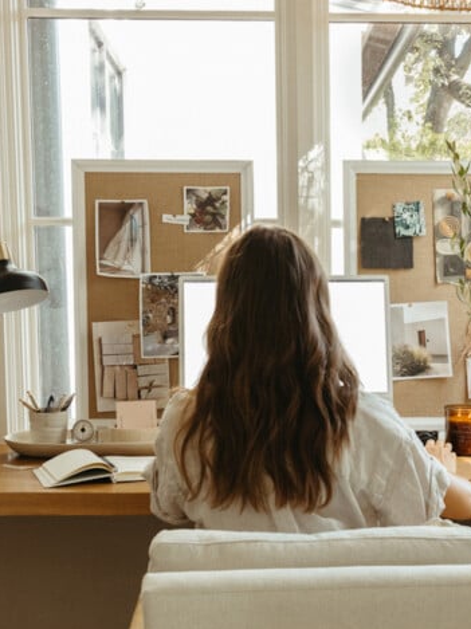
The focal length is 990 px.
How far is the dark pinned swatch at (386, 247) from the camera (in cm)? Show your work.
Endpoints: (358, 244), (413, 244)
True size: about 15.5 cm
Size in pixels = 413 - 358 = 55 px
Distance = focal length * true size / size in pixels = 990 * 15.5 / 55 = 279.0 cm
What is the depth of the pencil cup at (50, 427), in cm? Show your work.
Endpoints: (29, 426), (68, 426)
True size: about 10.0 cm
Size in pixels = 68 - 29 = 39 px
Distance = focal length * true size / size in pixels = 990 * 10.0 / 39 = 253.8 cm
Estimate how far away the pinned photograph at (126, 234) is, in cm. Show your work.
Endpoints: (123, 200), (123, 278)
True size: about 21.6 cm
Size in pixels = 278 - 200 = 78 px
Distance = focal length * true size / size in pixels = 990 * 21.6 / 78 = 274.2 cm
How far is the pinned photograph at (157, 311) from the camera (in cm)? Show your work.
Endpoints: (159, 273), (159, 358)
True size: about 23.6 cm
Size in pixels = 358 - 273 = 85 px
Distance = focal length * true size / size in pixels = 990 * 23.6 / 85 = 274.9 cm
